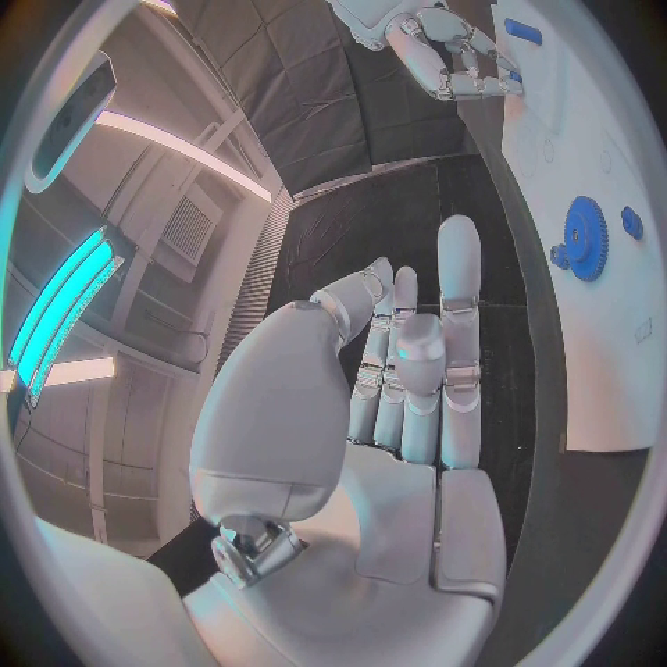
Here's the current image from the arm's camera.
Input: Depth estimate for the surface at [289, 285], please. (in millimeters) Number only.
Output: 1090
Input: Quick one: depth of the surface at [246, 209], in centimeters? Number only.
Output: 171.7
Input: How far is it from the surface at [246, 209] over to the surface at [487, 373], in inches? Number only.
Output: 89.0
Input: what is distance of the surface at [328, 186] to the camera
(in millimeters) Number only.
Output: 1187
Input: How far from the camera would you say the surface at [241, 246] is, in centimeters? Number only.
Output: 157.0
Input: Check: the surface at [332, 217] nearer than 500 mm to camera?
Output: Nope
